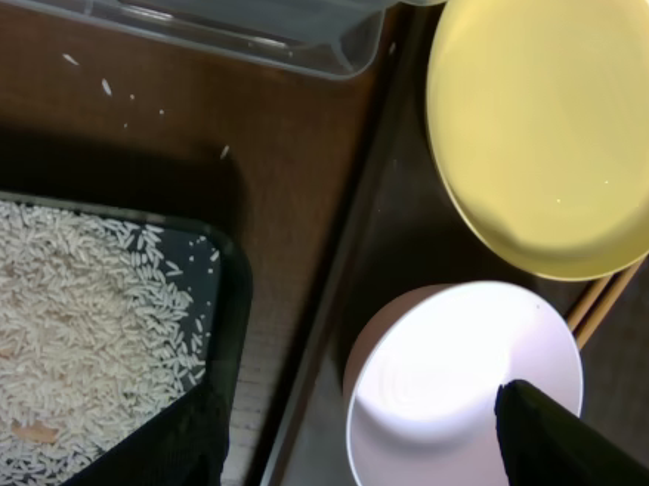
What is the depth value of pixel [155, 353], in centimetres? Roughly 22 centimetres.
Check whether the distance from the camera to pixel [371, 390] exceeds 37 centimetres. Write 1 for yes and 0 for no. 0
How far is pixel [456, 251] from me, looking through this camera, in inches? I'd estimate 10 inches.
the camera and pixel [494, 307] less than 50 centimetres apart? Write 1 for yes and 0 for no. 1
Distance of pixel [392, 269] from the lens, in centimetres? Depth: 24 centimetres.
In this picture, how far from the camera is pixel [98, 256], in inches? 8 inches.
